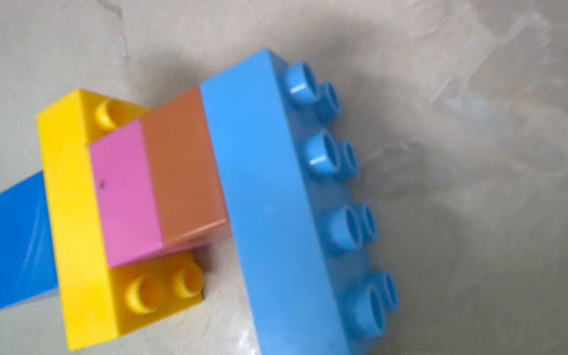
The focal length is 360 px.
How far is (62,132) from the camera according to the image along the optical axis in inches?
4.33

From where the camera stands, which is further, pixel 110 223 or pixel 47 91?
pixel 47 91

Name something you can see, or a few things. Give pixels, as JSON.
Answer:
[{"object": "light blue oblong plastic brick", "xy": [282, 213]}]

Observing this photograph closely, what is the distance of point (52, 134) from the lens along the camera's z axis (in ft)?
0.37

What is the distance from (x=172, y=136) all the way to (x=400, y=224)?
6.2cm

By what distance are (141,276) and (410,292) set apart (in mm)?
73

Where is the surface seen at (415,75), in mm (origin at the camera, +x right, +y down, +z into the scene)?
(36, -26, 93)

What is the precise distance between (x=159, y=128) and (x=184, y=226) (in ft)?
0.08

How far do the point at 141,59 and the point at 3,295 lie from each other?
0.284ft

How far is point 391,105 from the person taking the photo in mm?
96

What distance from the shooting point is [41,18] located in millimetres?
172

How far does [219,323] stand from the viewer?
0.391ft

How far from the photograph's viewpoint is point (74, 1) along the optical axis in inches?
6.39

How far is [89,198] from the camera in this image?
102 millimetres

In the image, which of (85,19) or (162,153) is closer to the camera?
(162,153)

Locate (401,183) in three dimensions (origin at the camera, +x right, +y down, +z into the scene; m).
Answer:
(0.032, 0.001, 0.094)

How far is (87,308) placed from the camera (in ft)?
0.33
